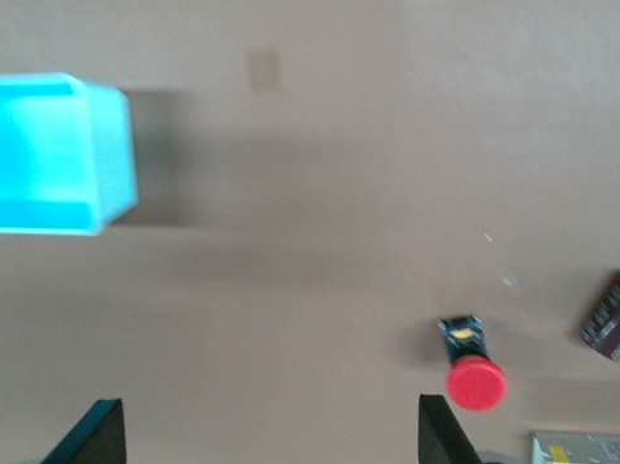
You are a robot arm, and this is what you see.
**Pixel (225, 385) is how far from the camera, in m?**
The depth is 0.446 metres.

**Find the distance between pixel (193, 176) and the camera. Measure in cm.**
Close to 40.0 centimetres.

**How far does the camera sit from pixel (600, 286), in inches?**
Roughly 14.8 inches.

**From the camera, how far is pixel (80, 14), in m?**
Close to 0.379 metres.

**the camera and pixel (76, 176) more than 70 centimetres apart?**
no

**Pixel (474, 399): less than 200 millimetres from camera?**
no

